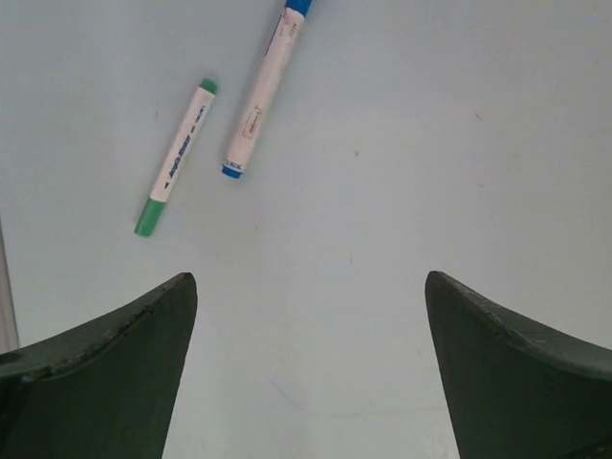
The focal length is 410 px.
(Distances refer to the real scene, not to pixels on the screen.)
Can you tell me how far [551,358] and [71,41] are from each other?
1.227 ft

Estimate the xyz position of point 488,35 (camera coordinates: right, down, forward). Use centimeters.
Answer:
(10.8, -11.4, 23.8)

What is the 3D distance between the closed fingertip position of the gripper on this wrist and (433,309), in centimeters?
4.4

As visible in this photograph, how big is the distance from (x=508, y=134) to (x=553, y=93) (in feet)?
0.11

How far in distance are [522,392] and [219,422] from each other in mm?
283

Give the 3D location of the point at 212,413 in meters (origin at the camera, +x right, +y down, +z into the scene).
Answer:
(-0.071, 0.140, 0.314)

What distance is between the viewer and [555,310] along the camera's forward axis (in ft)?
0.79

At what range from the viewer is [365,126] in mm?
262

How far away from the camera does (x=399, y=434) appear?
10.81 inches

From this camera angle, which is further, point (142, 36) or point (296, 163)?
point (142, 36)

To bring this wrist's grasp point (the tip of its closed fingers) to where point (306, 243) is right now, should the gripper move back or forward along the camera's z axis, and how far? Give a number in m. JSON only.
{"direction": "forward", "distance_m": 0.131}

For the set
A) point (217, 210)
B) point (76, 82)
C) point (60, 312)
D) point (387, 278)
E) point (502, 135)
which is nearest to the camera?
point (502, 135)

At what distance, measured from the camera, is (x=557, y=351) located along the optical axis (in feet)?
0.25

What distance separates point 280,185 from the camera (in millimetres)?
282

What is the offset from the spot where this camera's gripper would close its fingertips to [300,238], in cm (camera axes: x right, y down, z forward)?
(-0.6, -1.2, 13.2)

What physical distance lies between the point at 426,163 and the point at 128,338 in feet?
0.68

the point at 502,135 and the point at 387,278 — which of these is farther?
the point at 387,278

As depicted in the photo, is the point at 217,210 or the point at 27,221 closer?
the point at 217,210

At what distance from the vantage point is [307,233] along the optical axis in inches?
11.01

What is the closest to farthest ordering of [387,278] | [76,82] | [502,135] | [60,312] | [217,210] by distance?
[502,135], [387,278], [217,210], [76,82], [60,312]

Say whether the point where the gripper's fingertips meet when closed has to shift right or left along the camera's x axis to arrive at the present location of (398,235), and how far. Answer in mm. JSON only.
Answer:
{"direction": "right", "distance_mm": 57}

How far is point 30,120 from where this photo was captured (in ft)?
1.10

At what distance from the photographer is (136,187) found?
1.030 ft

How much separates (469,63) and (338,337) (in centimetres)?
19.2

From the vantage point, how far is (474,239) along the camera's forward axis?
0.820 ft

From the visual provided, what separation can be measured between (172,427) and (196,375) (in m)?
0.05

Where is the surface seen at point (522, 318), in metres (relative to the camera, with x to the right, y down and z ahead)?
(0.052, 0.022, 0.097)
